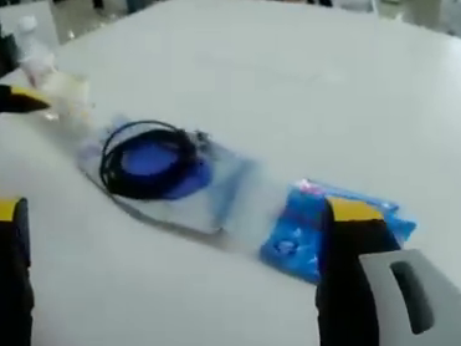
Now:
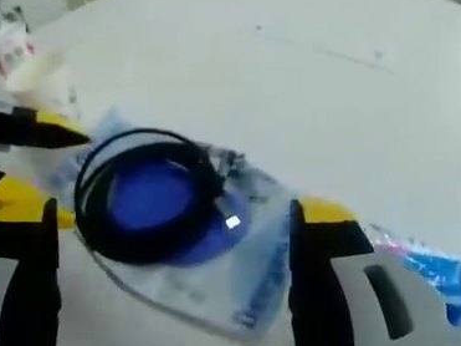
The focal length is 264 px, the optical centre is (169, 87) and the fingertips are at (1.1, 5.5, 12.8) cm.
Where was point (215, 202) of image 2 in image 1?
[191, 162]
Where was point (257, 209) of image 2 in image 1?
[218, 165]
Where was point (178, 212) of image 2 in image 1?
[166, 168]
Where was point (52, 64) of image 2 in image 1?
[75, 80]
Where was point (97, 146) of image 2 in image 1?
[112, 133]
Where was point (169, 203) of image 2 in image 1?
[161, 164]
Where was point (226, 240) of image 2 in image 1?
[199, 183]
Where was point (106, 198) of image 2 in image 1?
[120, 162]
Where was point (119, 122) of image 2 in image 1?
[126, 119]
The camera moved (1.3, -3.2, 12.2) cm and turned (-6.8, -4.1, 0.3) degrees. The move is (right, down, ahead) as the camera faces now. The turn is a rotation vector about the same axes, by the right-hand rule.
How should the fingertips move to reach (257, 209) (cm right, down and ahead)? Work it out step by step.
Match in image 1: (218, 165)
Lens distortion: too large to triangulate
Depth by eye ≈ 16.6 cm
Right of the camera ≈ 6.2 cm
Down from the camera ≈ 8.7 cm
From the fingertips = (right, down, depth) - fingertips = (6.2, 8.7, 16.6) - (1.1, 5.5, 12.8) = (5.1, 3.2, 3.8) cm
If I closed now, would that point be between the fingertips? no
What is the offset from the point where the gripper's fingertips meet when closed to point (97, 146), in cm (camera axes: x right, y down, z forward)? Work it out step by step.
Match in image 1: (112, 133)
Lens distortion: small
Without the rotation = (112, 133) rotated by (6.8, 4.1, -0.3) degrees = (132, 101)
Disparity in y = 101 - 146 = -45 px
Pixels from centre = 101 - 87 = 14 px
Depth = (focal length * move down - pixels from centre * move ahead) / disparity = (264 * (-3.2) - 14 * 12.2) / (-45) = (-844.8 - 170.8) / (-45) = -1015.6 / (-45) = 22.6 cm
Right of the camera ≈ -6.5 cm
Down from the camera ≈ 5.2 cm
From the fingertips = (right, down, depth) - fingertips = (-6.5, 5.2, 22.6) - (1.1, 5.5, 12.8) = (-7.6, -0.3, 9.8) cm
If I closed now, would that point be between the fingertips? no
